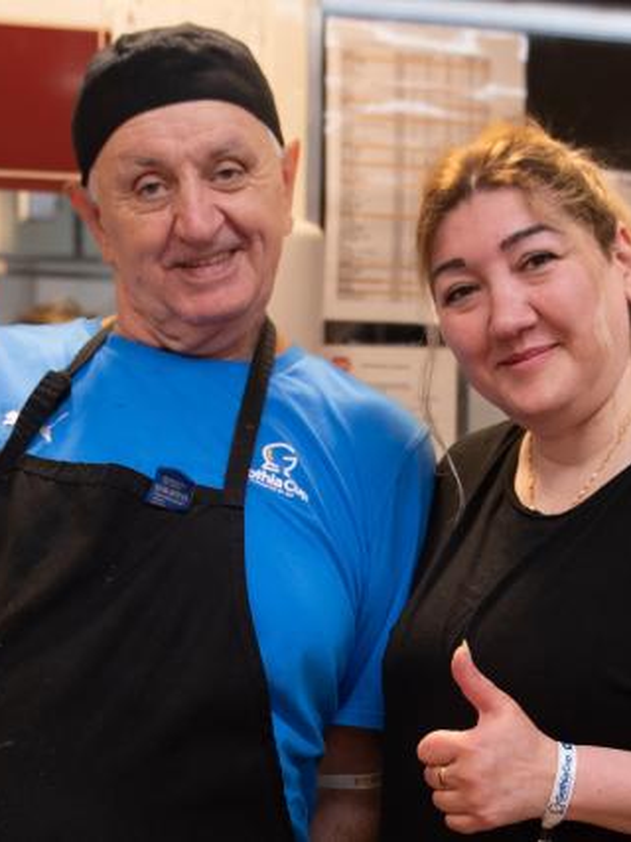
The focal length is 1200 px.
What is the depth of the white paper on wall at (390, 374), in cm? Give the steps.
Endpoints: (326, 345), (452, 443)
Physical size ≈ 31.3 cm
Size in the image = sqrt((452 - 326)^2 + (443 - 345)^2) = 160 px
Depth = focal length * physical size / size in the image = 1200 * 31.3 / 160 = 234.8 cm
